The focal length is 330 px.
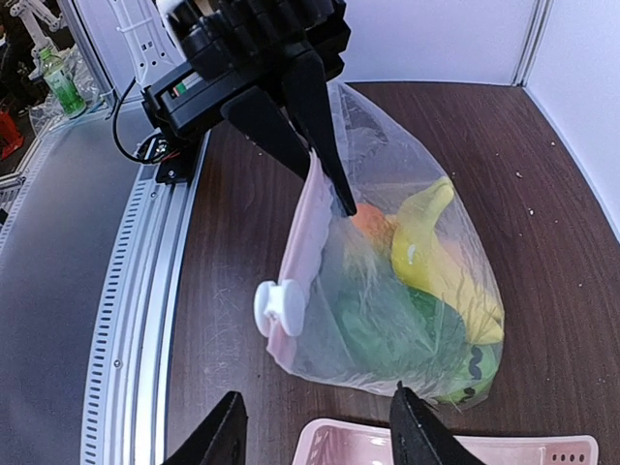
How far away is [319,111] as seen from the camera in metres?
0.136

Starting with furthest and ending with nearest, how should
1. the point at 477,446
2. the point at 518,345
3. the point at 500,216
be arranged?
the point at 500,216, the point at 518,345, the point at 477,446

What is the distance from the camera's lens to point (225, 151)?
54.3 centimetres

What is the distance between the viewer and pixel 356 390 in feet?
1.077

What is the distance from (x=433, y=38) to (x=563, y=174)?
1.270 ft

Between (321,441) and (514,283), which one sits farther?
(514,283)

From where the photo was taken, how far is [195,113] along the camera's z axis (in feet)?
0.415

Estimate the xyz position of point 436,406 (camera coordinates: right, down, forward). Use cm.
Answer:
(13.3, 19.2, 30.8)

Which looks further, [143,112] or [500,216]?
[143,112]

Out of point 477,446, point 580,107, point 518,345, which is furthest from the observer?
point 580,107

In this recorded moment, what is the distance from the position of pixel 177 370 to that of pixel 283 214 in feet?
0.830

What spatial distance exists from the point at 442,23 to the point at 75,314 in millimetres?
858

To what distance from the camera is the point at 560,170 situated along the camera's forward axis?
483 mm

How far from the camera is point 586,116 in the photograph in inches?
18.32

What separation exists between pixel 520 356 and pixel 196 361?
1.288 ft

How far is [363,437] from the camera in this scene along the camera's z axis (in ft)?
0.971

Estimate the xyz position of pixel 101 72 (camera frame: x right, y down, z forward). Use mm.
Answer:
(-503, -372, 599)

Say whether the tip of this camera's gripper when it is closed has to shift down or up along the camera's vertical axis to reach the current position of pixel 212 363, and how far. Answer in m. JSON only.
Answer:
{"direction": "down", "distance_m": 0.102}

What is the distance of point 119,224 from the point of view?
474 mm

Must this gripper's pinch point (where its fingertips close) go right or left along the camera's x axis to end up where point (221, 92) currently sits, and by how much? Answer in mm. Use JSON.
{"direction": "left", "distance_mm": 41}

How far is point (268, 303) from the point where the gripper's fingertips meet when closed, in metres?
0.038

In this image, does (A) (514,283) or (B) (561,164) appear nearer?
(A) (514,283)

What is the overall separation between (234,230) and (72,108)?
0.659 m

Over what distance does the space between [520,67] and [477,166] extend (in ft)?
1.329

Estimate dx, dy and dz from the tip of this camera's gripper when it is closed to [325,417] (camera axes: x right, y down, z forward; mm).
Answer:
(10, 145, 222)

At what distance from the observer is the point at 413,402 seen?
7.7 cm

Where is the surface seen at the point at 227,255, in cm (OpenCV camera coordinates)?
(-11.8, 3.3, 43.1)
